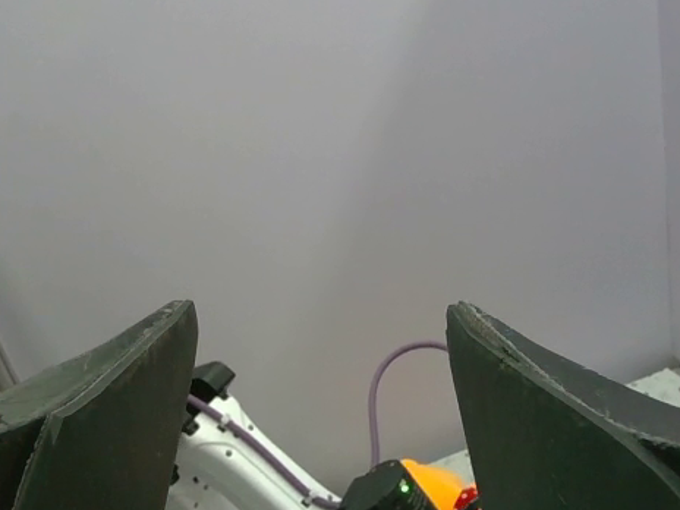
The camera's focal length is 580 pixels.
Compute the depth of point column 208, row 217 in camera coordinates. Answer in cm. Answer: Roughly 76.6 centimeters.
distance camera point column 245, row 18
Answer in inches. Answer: Looks like 27.5 inches.
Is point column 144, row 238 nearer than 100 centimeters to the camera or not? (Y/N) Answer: Y
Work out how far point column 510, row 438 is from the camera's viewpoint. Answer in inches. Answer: About 3.9 inches.
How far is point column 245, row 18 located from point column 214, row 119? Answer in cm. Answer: It comes to 13.0 centimeters.
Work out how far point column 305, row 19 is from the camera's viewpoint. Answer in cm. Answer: Estimated at 71.8 centimeters.
